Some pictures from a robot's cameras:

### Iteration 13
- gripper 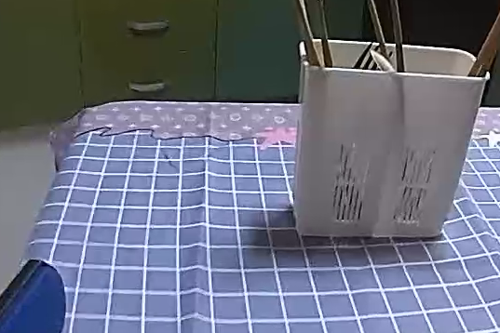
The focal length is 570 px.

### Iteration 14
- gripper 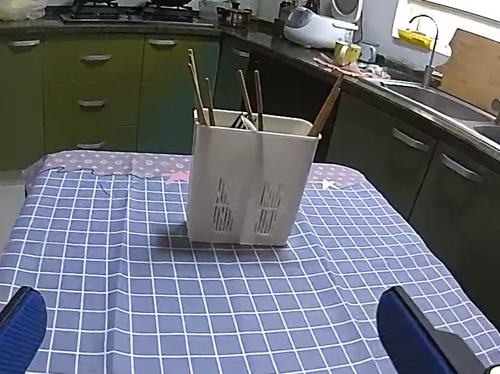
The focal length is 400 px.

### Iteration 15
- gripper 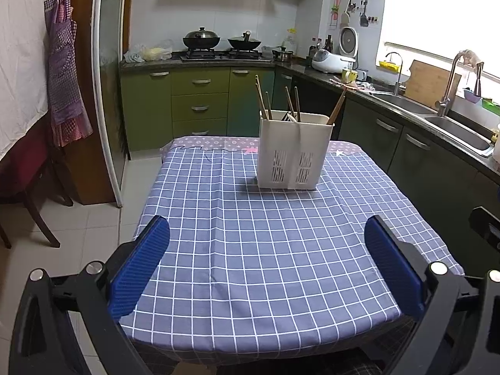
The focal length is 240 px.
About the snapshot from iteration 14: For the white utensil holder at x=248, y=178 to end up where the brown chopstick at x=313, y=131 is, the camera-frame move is 8 centimeters right, 6 centimeters up and 1 centimeter back.
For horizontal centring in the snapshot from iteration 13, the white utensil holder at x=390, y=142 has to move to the left.
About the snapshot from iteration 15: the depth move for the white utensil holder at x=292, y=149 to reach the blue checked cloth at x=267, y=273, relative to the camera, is closer
